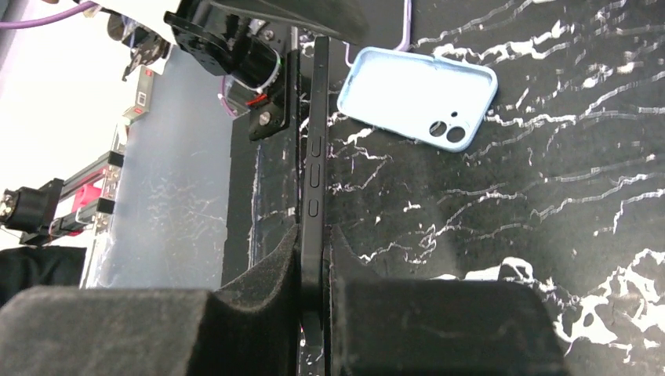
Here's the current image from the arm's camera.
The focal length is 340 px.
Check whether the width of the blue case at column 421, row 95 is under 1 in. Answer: nope
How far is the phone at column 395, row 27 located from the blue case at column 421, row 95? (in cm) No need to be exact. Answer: 9
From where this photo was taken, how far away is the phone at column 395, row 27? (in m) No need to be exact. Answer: 0.36
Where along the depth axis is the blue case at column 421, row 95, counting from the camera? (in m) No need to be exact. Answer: 0.33
